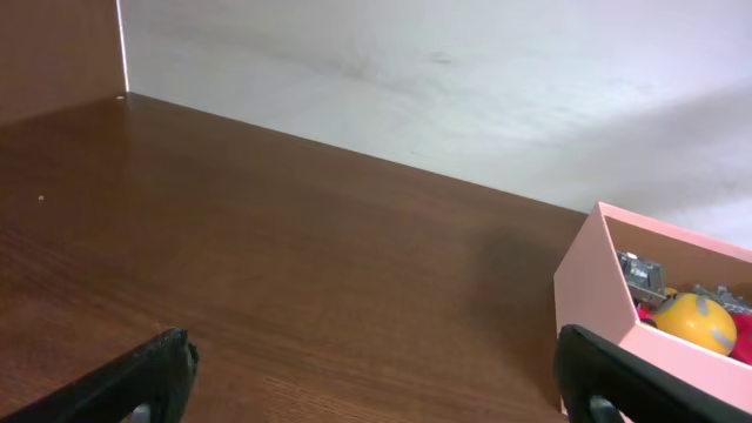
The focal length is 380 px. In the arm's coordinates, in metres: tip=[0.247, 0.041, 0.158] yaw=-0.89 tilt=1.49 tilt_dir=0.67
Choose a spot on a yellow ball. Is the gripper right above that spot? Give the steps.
Yellow ball: pixel (690, 316)
Going straight down, the gripper lands: below the image
Error right in the image ≈ 0.278 m
Error up in the image ≈ 0.154 m
Image right, in the arm's axes = (cos(yaw), sin(yaw)) = (cos(-0.89), sin(-0.89)) = (0.629, -0.777)
Image up, in the arm's axes = (-sin(yaw), cos(yaw)) = (0.777, 0.629)
Move = error right · image right + error up · image up = 0.278 · (0.629, -0.777) + 0.154 · (0.777, 0.629) = (0.295, -0.119) m
New position = tip + move = (0.247, 0.041) + (0.295, -0.119) = (0.542, -0.078) m
Length of the move = √(0.295² + (-0.119)²) = 0.318 m
Lined up (within 0.02 m)? 0.318 ≥ 0.02, so no
